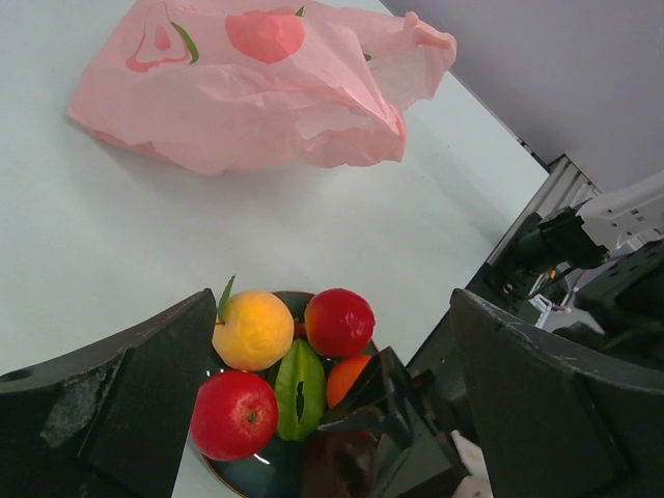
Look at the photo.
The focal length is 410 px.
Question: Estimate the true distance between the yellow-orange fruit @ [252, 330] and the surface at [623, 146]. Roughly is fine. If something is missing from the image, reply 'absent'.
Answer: 776 millimetres

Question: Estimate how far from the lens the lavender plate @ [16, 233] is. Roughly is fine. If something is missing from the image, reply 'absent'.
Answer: absent

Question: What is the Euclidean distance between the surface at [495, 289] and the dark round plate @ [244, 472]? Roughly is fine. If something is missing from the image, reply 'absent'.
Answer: 430 millimetres

